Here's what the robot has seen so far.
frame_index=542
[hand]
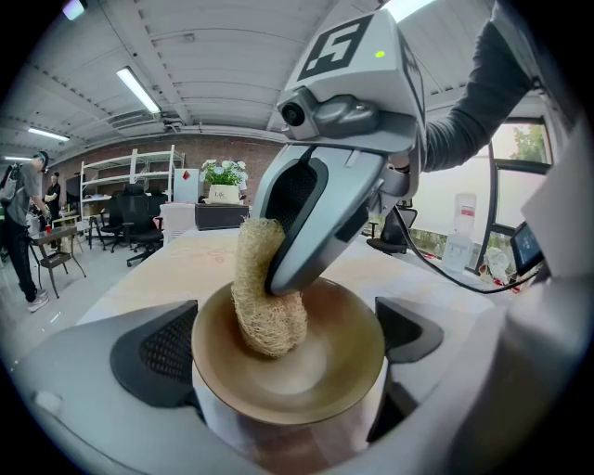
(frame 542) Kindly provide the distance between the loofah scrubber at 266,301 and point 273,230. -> Somewhere around 6 cm.
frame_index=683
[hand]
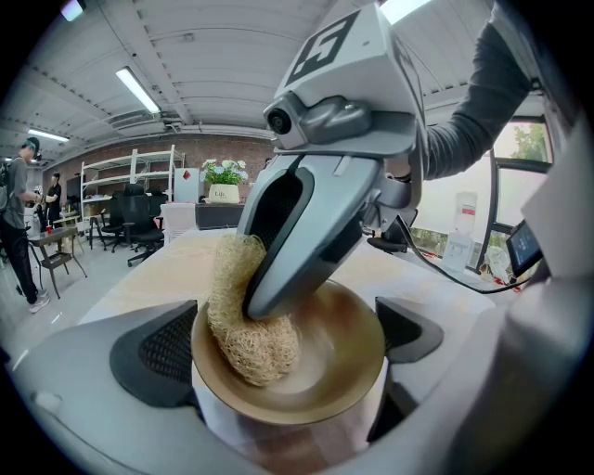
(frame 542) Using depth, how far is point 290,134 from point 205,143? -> Close to 389 cm.
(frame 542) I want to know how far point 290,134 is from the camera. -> The depth is 12 cm.
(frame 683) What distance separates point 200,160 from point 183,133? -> It's about 80 cm.
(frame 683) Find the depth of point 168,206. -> About 115 cm from the camera.
